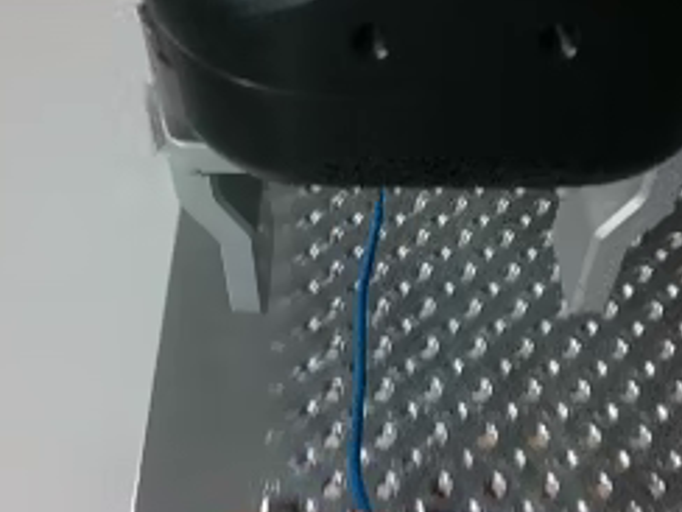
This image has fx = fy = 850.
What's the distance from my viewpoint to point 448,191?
I'd say 41.3cm.
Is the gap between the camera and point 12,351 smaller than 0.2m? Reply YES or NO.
NO
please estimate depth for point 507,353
Point 507,353 sits about 35.5cm away.
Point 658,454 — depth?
Somewhere near 32.8cm.
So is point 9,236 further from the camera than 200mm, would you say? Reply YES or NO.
YES
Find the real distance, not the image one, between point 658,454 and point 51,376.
Around 24.3cm.
